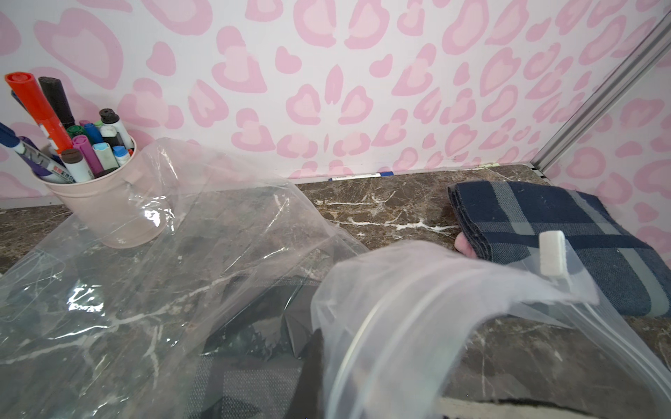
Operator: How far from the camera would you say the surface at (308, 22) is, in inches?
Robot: About 12.0 inches from the camera.
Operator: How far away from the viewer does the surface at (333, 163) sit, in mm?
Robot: Roughly 478 millimetres from the viewpoint.
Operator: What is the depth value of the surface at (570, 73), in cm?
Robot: I'd say 46.0 centimetres.
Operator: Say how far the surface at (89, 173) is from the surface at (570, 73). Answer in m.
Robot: Straight line: 0.787 metres.
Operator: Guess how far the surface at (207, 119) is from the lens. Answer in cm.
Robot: I'd estimate 35.6 centimetres.
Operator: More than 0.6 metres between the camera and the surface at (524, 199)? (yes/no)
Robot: No
